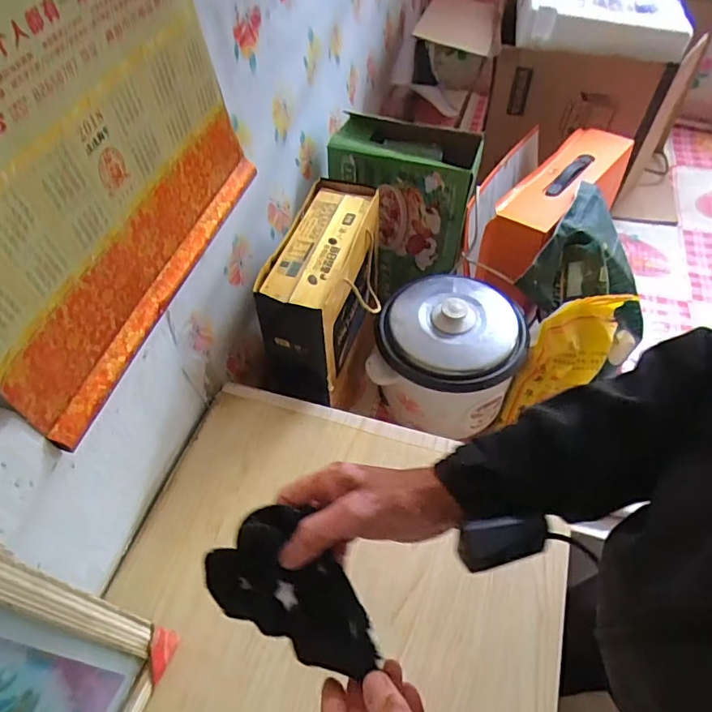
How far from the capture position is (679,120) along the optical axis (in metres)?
1.504

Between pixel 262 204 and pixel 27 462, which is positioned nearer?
pixel 27 462

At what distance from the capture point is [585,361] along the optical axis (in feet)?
2.894

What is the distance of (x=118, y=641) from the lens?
0.527 meters

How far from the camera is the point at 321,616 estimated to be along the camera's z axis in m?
0.386

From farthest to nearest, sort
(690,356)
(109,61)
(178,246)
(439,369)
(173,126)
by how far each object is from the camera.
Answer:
(439,369) → (178,246) → (173,126) → (109,61) → (690,356)

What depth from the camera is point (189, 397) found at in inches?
29.51

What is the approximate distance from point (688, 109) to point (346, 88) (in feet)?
3.522

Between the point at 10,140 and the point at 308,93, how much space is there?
26.41 inches

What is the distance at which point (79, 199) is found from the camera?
0.426 meters

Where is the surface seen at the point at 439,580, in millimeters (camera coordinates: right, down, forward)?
(106, 284, 641)

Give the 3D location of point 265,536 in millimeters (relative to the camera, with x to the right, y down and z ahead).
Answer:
(-71, 141, 395)

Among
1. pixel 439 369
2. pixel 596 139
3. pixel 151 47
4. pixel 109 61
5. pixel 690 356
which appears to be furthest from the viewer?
pixel 596 139

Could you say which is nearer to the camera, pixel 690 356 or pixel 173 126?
pixel 690 356

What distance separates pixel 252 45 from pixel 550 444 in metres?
0.678

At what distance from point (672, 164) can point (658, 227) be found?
11.00 inches

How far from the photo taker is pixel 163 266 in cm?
55.9

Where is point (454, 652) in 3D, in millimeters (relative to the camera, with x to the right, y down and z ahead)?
(118, 356, 608)

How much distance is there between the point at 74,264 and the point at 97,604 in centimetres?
33.1

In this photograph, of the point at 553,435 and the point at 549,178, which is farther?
the point at 549,178

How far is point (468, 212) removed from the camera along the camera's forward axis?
0.983 m

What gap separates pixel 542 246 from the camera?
2.961 ft

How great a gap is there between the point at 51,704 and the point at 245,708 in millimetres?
203
